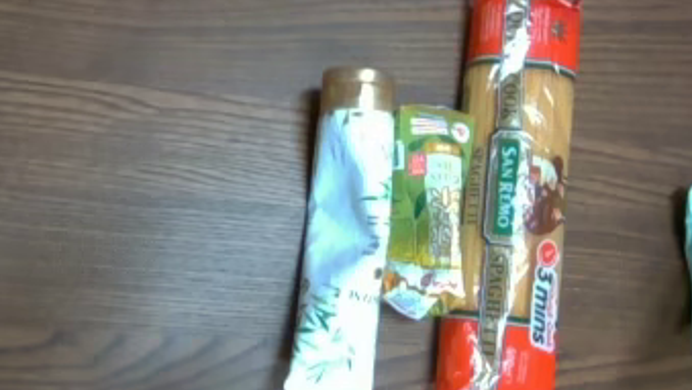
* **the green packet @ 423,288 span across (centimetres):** 4.1
